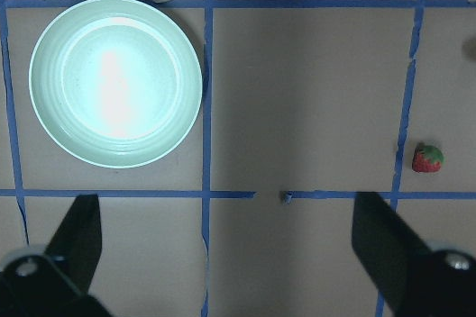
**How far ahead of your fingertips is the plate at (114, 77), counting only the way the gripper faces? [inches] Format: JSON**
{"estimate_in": 13.2}

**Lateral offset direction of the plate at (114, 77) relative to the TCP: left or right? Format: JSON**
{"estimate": "left"}

